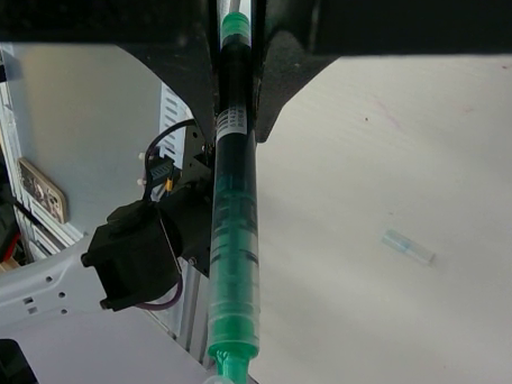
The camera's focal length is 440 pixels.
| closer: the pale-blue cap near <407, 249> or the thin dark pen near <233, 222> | the thin dark pen |
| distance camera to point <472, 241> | 0.327 m |
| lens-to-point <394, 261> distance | 0.378 m |
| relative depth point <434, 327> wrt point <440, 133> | 0.071 m |
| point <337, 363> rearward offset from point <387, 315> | 0.073 m |
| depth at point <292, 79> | 0.096 m |
